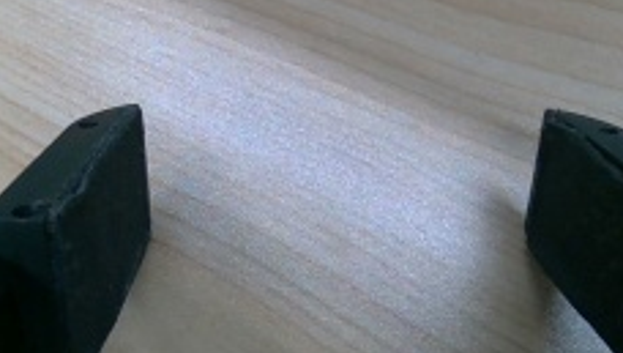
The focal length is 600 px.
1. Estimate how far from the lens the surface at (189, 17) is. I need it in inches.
~4.9 inches
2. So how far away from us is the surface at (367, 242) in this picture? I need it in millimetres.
~106 millimetres
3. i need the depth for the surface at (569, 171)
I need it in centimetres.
~8.3 centimetres
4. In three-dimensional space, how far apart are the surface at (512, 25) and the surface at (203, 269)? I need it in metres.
~0.082 metres
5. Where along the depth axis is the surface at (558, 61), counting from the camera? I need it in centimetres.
~12.3 centimetres
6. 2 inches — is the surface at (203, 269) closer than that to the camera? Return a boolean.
false
